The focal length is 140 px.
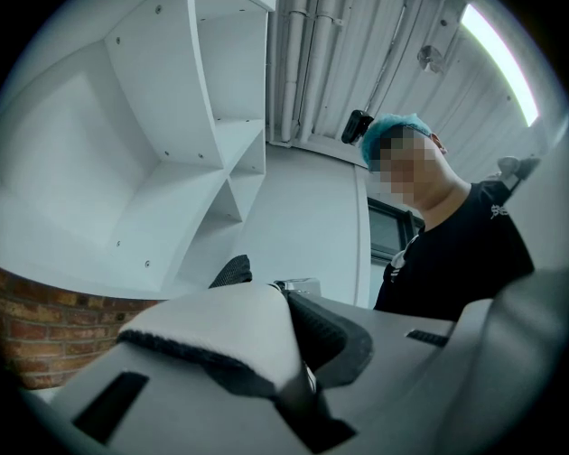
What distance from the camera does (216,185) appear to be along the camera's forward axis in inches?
11.90

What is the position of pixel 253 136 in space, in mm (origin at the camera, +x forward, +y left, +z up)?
(422, 108, 320)

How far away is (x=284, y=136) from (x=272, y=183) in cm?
44.4

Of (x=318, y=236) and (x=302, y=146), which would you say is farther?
(x=302, y=146)

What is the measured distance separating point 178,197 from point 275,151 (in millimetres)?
1333

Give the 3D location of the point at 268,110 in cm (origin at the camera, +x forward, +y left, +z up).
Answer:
(101.0, 13.9, 106.3)

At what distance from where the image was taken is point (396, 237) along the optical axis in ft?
5.063

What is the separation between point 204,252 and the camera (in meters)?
0.496

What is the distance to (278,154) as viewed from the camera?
133.0 centimetres

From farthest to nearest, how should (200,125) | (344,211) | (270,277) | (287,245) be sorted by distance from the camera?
(344,211), (287,245), (270,277), (200,125)

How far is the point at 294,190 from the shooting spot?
44.59 inches

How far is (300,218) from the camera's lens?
1.013m

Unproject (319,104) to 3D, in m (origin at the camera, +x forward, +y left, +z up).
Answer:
(1.079, -0.355, 1.244)

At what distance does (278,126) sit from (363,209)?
42.56 inches

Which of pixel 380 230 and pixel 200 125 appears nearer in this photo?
pixel 200 125

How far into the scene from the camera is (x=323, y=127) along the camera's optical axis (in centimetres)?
129.9

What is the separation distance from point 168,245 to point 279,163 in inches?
49.29

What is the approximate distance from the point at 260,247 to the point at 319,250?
400mm

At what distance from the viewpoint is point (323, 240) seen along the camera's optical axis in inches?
37.54

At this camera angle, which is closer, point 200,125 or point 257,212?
point 200,125

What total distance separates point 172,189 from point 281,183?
0.953m

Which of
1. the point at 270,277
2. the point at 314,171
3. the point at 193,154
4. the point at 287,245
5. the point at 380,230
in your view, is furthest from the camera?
the point at 380,230

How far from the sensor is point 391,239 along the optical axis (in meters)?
1.518
